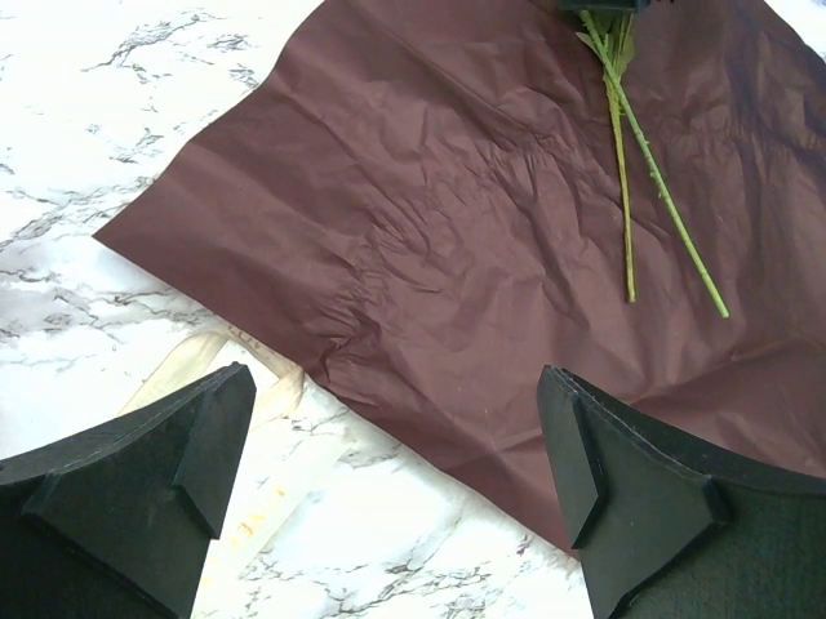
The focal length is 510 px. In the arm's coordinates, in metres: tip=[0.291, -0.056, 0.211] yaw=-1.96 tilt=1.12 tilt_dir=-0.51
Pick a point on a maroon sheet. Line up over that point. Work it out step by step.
Maroon sheet: at (403, 213)
Going straight down, the gripper lands at: (338, 410)
Gap right in the picture ≈ 0.041 m
Gap up in the picture ≈ 0.140 m
Picture right, in the arm's axes = (cos(yaw), sin(yaw)) = (cos(-1.96), sin(-1.96)) = (-0.379, -0.925)
Picture up, in the arm's axes = (-sin(yaw), cos(yaw)) = (0.925, -0.379)
Move = gap right × picture right + gap up × picture up = 0.041 × (-0.379, -0.925) + 0.140 × (0.925, -0.379) = (0.114, -0.091) m
Goal = tip + move = (0.291, -0.056) + (0.114, -0.091) = (0.405, -0.147) m
Distance to move = √(0.114² + (-0.091)²) = 0.146 m
Already lined up (within 0.02 m)? 0.146 ≥ 0.02, so no
